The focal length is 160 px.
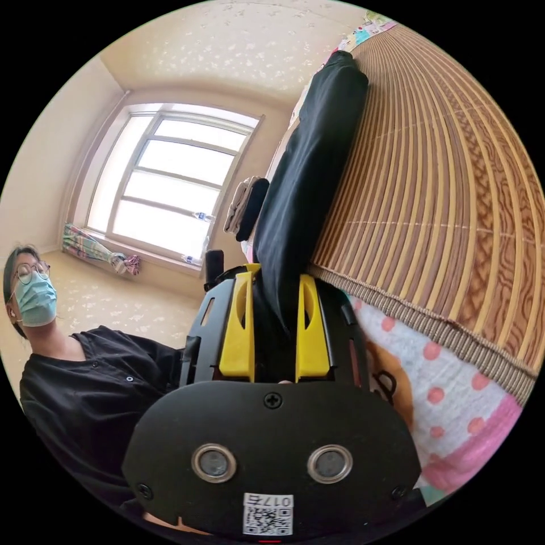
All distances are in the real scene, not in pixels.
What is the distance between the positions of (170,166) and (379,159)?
2.52 metres

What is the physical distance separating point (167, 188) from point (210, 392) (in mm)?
2474

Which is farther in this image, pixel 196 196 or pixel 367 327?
pixel 196 196

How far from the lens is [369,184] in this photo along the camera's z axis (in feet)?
0.40

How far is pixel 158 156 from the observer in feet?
4.94

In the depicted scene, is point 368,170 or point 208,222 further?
point 208,222

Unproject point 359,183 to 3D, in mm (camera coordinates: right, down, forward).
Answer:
(95, -101, 136)

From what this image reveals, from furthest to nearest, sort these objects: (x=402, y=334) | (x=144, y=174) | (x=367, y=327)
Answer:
1. (x=144, y=174)
2. (x=367, y=327)
3. (x=402, y=334)

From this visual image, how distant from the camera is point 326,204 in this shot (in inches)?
6.75

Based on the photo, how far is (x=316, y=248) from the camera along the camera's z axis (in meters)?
0.18

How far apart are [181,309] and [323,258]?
1861mm

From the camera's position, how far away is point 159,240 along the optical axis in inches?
71.29

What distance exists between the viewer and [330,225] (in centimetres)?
16.8

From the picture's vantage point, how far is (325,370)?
58mm

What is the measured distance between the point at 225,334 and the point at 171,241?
7.413 ft

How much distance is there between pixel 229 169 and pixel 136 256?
5.382 feet

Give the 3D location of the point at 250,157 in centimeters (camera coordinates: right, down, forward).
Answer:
(-24.6, -147.1, 160.9)

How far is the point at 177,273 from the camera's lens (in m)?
1.85

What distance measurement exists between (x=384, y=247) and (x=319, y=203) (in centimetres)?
9.7

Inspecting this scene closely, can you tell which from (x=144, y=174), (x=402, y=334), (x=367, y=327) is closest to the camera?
(x=402, y=334)

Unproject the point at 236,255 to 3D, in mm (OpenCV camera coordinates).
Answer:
(-410, -282, 1897)

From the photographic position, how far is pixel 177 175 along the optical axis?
5.423 ft

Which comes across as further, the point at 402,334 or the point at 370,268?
the point at 370,268
